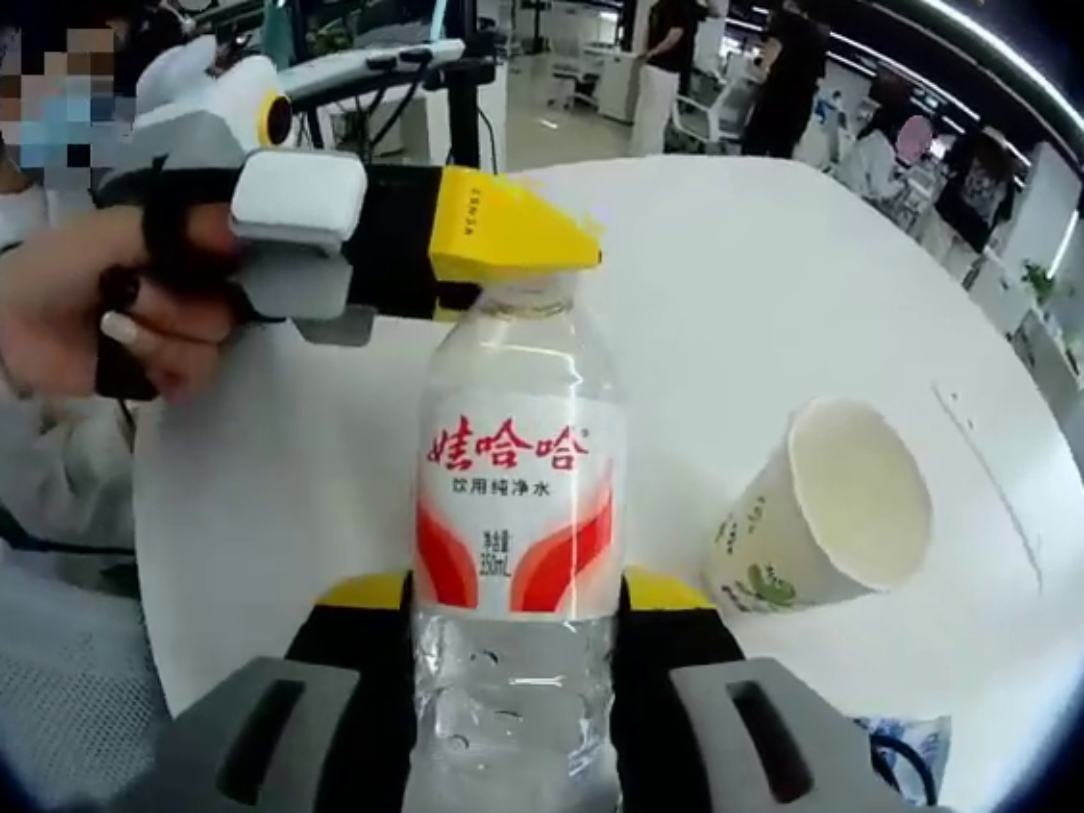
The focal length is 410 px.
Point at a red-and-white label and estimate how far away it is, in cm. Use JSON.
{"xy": [519, 469], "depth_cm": 7.9}
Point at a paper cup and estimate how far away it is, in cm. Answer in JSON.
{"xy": [831, 527], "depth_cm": 8.1}
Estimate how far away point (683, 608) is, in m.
0.079
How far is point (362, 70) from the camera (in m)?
0.188
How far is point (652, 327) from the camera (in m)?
0.240
